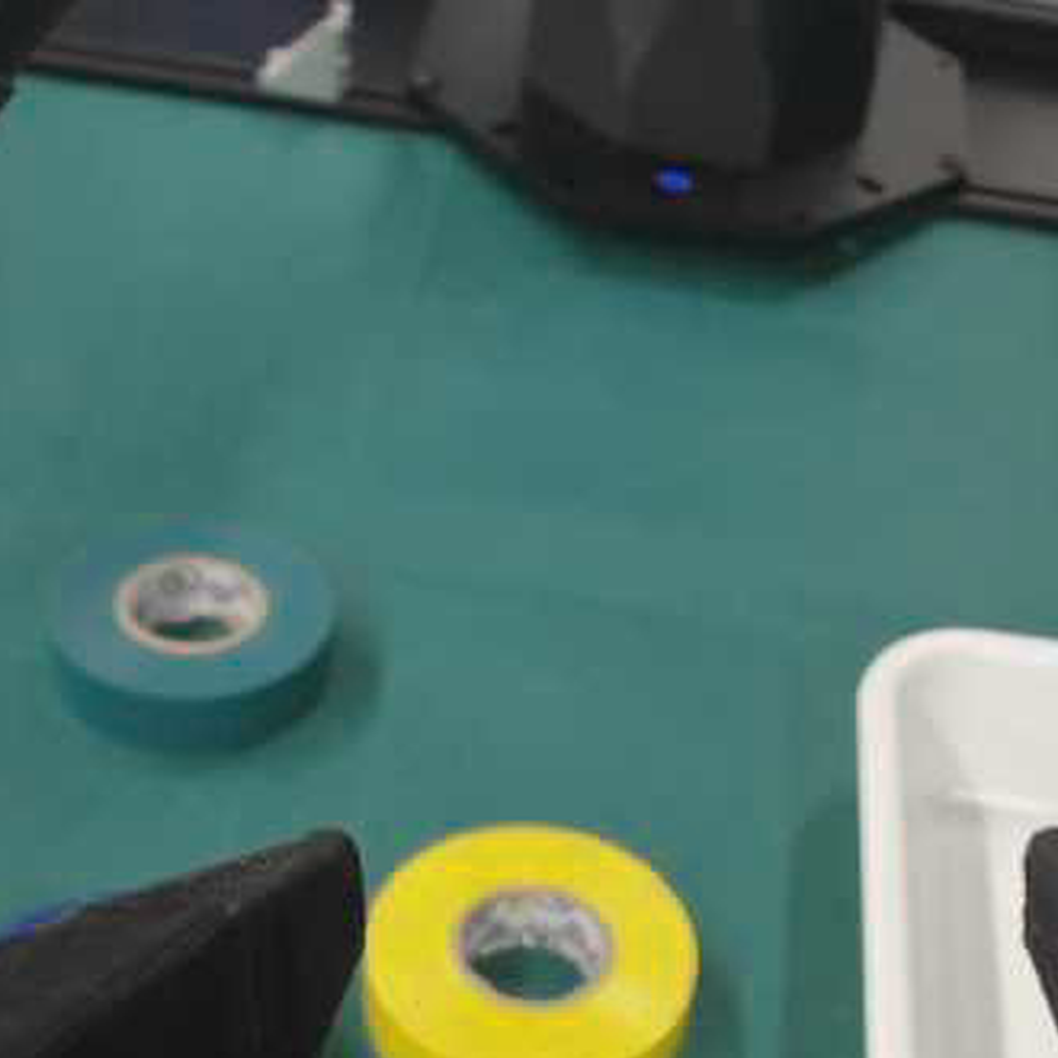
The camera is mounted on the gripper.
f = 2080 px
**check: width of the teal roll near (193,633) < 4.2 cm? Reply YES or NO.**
NO

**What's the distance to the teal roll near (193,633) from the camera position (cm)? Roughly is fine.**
53 cm, roughly.

